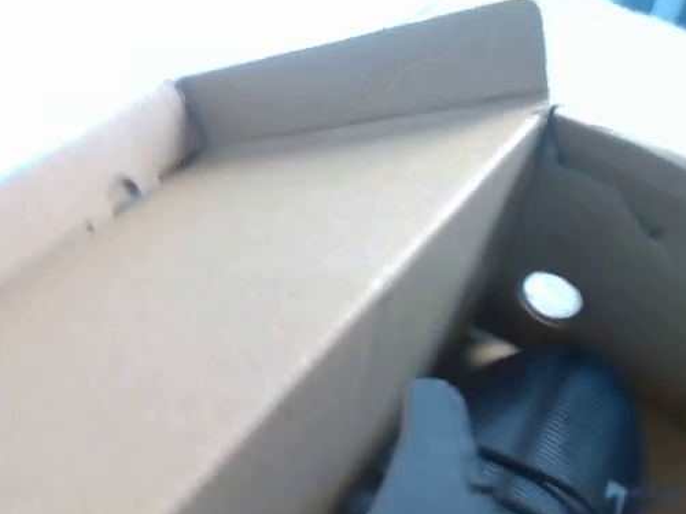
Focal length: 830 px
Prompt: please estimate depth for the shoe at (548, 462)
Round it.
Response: 30 centimeters

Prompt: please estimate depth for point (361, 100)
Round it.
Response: 39 centimeters

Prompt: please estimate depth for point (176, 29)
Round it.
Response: 43 centimeters

